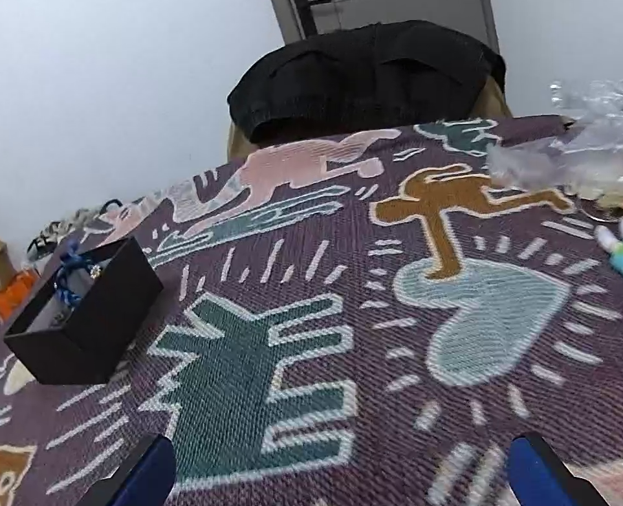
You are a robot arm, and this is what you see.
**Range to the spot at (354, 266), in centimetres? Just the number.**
29.5

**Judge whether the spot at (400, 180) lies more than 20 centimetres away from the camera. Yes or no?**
Yes.

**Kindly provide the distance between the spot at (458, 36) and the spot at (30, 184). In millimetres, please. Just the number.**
2215

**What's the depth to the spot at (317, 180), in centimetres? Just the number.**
46.5

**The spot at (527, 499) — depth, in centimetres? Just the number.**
7.9

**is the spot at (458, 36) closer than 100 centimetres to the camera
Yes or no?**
Yes.

